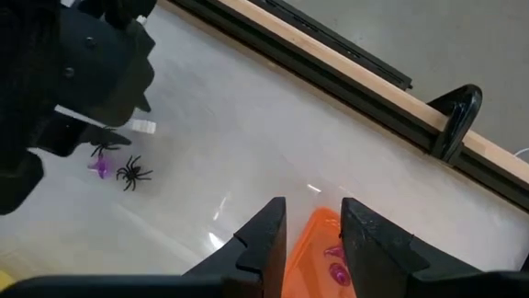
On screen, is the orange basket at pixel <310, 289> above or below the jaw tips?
below
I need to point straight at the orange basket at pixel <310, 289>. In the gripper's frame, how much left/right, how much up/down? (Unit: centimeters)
0.7 cm right, 15.1 cm down
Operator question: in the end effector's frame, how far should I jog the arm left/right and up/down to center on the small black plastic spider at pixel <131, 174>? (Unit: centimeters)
16.3 cm left, 5.4 cm down
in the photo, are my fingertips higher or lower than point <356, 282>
higher
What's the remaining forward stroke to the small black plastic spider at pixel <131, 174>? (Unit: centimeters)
16.5 cm
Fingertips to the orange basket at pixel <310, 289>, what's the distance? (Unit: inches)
7.7 in
